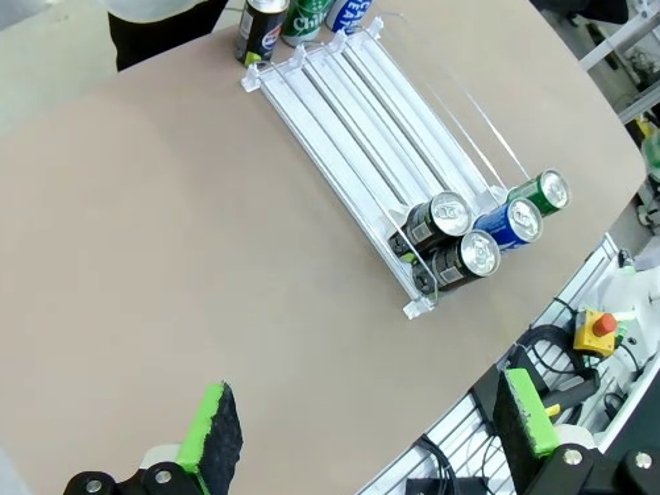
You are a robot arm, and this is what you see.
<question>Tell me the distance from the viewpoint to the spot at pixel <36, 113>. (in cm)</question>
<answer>~135 centimeters</answer>
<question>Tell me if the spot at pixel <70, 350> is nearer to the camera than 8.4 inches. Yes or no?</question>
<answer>No</answer>
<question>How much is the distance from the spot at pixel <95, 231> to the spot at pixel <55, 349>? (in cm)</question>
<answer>~14 centimeters</answer>
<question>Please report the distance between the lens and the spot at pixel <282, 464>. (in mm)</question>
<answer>~493 millimeters</answer>
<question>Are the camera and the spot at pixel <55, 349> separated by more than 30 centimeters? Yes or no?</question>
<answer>Yes</answer>
